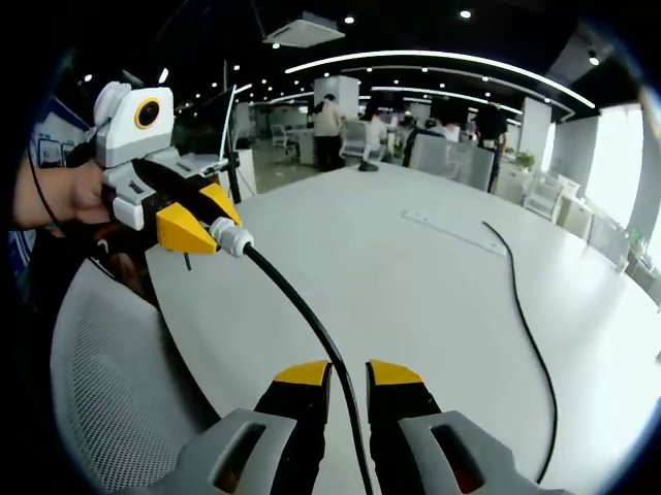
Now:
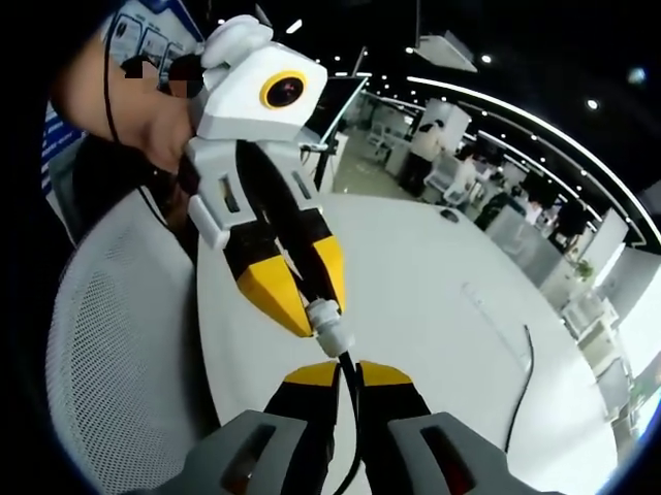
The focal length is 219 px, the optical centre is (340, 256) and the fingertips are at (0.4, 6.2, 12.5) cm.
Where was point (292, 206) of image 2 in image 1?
[179, 178]
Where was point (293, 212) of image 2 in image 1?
[181, 181]
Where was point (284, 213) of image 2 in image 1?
[176, 185]
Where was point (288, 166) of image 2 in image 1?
[170, 161]
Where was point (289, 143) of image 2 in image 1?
[167, 149]
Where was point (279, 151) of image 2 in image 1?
[161, 155]
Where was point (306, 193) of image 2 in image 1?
[187, 168]
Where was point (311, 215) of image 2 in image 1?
[194, 178]
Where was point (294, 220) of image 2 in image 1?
[183, 185]
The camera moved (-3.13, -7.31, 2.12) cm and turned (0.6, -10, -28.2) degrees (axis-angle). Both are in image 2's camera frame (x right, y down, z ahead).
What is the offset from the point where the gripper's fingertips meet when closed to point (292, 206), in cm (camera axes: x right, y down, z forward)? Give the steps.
In image 1: (179, 178)
Lens distortion: too large to triangulate
Depth by eye ~ 13.2 cm
Right of the camera = (x - centre x) * depth / focal length = (292 - 340) * 13.2 / 219 = -2.9 cm
Down from the camera = (y - centre y) * depth / focal length = (206 - 256) * 13.2 / 219 = -3.0 cm
Offset = (right, down, depth) - fingertips = (-2.9, -3.0, 13.2) - (0.4, 6.2, 12.5) = (-3.3, -9.2, 0.7) cm
Would the fingertips close on that exact spot? no
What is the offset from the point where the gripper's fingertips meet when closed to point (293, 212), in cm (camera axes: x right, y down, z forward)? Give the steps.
In image 1: (181, 181)
Lens distortion: too large to triangulate
Depth by eye ~ 13.2 cm
Right of the camera = (x - centre x) * depth / focal length = (293 - 340) * 13.2 / 219 = -2.8 cm
Down from the camera = (y - centre y) * depth / focal length = (212 - 256) * 13.2 / 219 = -2.7 cm
Offset = (right, down, depth) - fingertips = (-2.8, -2.7, 13.2) - (0.4, 6.2, 12.5) = (-3.2, -8.9, 0.7) cm
Would the fingertips close on that exact spot? no
